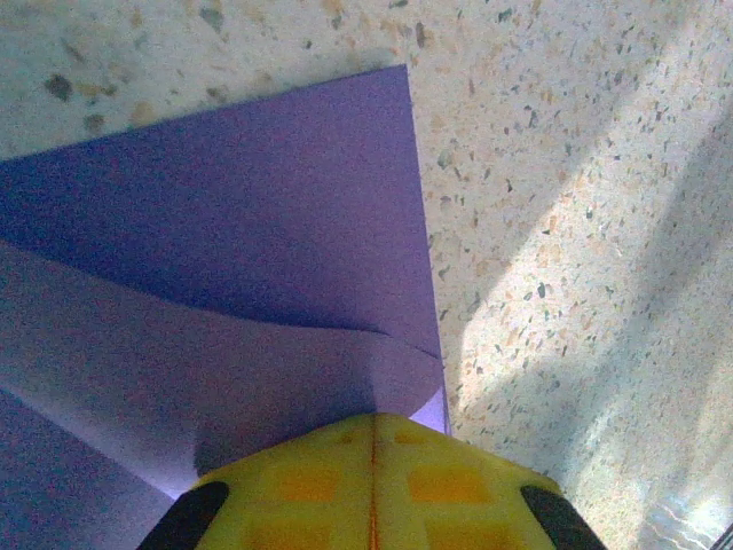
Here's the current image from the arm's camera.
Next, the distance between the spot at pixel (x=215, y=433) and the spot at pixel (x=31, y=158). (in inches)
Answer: The distance is about 1.8 in.
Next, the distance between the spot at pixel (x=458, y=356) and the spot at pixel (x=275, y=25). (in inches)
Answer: The distance is about 3.0 in.
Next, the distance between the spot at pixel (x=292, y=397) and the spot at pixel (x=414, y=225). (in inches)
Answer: The distance is about 1.5 in.
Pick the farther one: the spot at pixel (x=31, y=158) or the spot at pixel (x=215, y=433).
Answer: The spot at pixel (x=215, y=433) lies farther out.
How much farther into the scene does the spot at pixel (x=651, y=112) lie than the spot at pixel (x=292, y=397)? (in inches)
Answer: by 2.1 in
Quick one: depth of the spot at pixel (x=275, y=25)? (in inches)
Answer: The depth is 2.4 in.
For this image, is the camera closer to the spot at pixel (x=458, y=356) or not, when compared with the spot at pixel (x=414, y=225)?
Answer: No.
